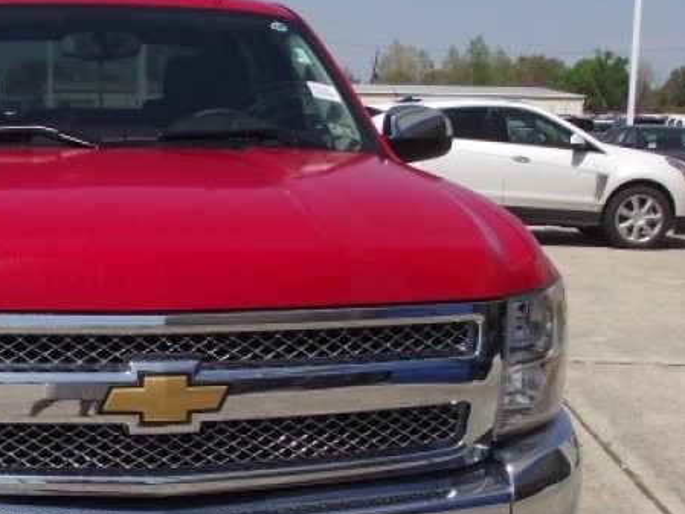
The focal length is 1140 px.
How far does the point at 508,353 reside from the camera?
2.48 meters

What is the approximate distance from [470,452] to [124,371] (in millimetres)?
780

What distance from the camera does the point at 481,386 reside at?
7.96 ft

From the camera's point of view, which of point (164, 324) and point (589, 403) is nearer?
point (164, 324)

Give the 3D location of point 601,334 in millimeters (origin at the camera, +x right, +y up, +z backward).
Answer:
(1777, -550, -8212)

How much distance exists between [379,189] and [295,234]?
0.50 metres

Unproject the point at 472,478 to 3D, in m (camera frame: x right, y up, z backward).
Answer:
(0.27, -0.46, -2.41)

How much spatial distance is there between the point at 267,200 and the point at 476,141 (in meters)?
11.5

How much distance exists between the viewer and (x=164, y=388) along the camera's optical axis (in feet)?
6.94

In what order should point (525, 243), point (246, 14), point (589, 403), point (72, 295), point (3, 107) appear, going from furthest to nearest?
point (589, 403)
point (246, 14)
point (3, 107)
point (525, 243)
point (72, 295)

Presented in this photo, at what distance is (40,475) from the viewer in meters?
2.10

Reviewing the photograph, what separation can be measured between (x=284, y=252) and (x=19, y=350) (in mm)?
554

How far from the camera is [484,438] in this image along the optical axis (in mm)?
2456

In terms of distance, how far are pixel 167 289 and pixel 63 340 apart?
22 centimetres

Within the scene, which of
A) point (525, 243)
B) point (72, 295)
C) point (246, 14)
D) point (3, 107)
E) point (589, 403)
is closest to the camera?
point (72, 295)

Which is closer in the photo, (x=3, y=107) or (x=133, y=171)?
(x=133, y=171)

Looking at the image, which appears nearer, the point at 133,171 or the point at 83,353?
the point at 83,353

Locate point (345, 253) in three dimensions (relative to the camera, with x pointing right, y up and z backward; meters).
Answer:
(0.00, 0.01, -2.30)

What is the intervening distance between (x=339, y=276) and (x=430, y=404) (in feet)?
1.13

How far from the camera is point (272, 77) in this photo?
380cm

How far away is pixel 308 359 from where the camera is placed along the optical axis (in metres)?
2.25

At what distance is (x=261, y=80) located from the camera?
3767mm

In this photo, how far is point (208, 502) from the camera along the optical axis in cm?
218
